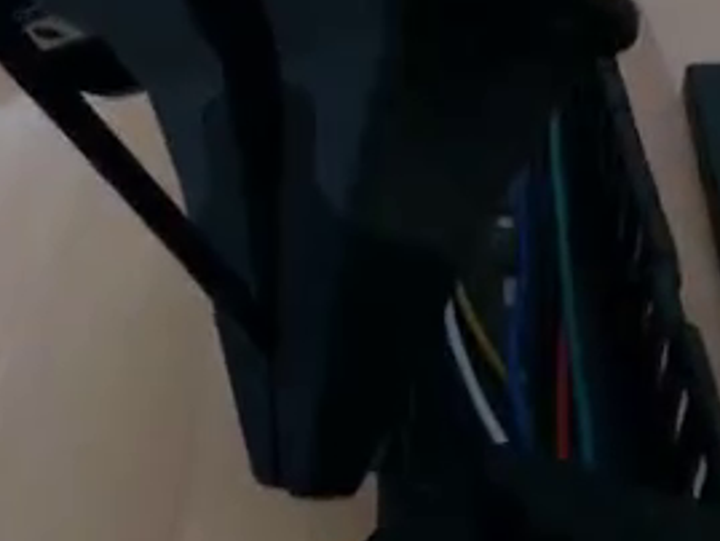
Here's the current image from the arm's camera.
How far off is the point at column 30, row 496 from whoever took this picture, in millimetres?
188 millimetres
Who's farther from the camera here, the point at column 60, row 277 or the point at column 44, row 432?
The point at column 60, row 277
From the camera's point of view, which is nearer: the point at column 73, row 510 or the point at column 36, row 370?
The point at column 73, row 510
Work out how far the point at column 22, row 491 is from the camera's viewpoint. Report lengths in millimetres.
190 millimetres
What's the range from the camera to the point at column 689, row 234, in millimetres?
209 millimetres
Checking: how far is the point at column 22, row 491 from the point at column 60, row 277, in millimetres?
68 millimetres
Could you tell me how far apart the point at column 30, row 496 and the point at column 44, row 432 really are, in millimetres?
17 millimetres
